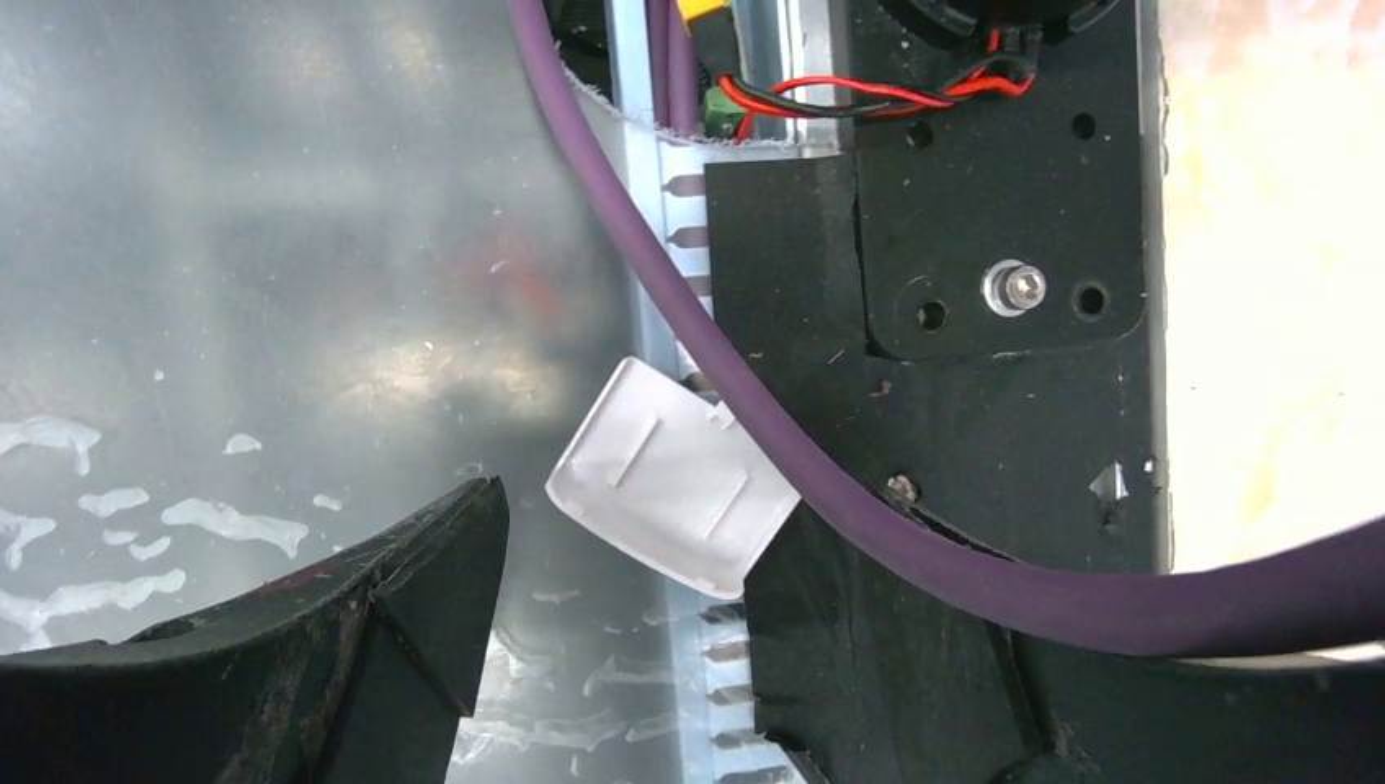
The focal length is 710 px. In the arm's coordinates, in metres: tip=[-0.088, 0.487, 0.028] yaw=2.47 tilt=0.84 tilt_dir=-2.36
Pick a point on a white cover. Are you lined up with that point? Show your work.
White cover: at (670, 492)
Spot straight below the gripper: (671, 490)
Offset right in the image ≈ -0.001 m
Offset up in the image ≈ -0.001 m
Image right, in the arm's axes = (cos(yaw), sin(yaw)) = (cos(2.47), sin(2.47)) = (-0.783, 0.622)
Image up, in the arm's axes = (-sin(yaw), cos(yaw)) = (-0.622, -0.783)
Move = offset right × image right + offset up × image up = -0.001 × (-0.783, 0.622) + (-0.001) × (-0.622, -0.783) = (0.001, 0.000) m
New position = tip + move = (-0.088, 0.487) + (0.001, 0.000) = (-0.087, 0.487) m
Length of the move = √(0.001² + 0.000²) = 0.001 m
Lined up (within 0.02 m)? 0.001 < 0.02, so yes
